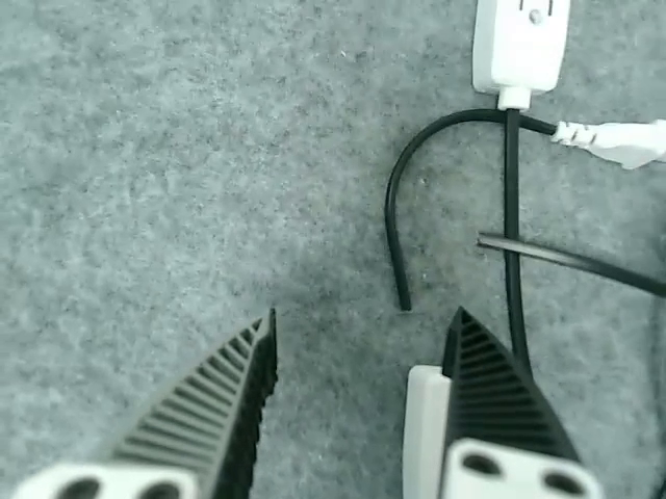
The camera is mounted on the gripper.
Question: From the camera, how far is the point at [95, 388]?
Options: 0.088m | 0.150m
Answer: 0.150m

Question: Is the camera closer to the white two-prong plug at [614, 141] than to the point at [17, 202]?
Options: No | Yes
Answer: No

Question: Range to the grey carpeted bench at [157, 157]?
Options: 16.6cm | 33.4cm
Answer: 16.6cm

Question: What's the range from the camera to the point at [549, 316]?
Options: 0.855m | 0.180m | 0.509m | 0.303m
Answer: 0.180m

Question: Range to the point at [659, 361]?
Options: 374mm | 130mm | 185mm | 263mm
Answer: 185mm

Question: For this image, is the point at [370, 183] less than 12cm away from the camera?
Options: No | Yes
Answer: No

